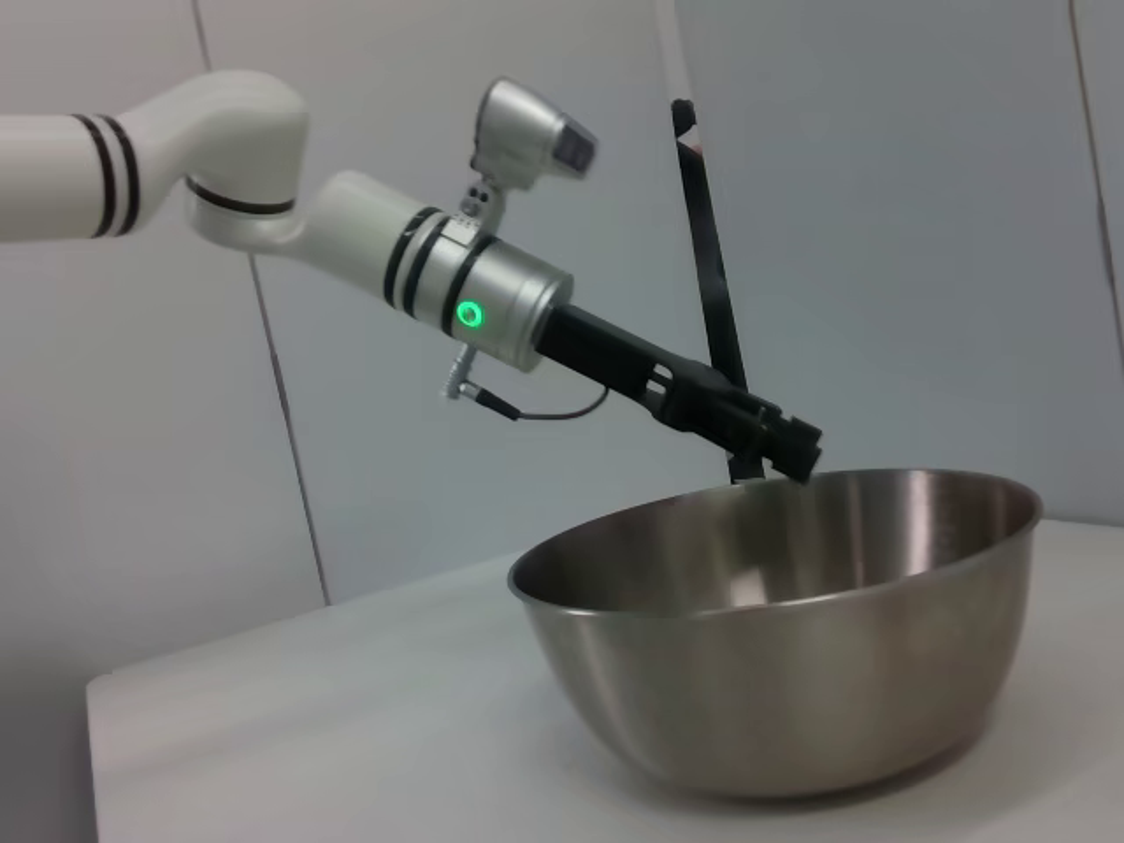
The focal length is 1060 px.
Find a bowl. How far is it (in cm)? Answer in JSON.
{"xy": [791, 648], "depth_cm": 37.4}
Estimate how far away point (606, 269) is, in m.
0.934
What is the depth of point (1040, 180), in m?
0.658
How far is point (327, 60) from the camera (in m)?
0.833
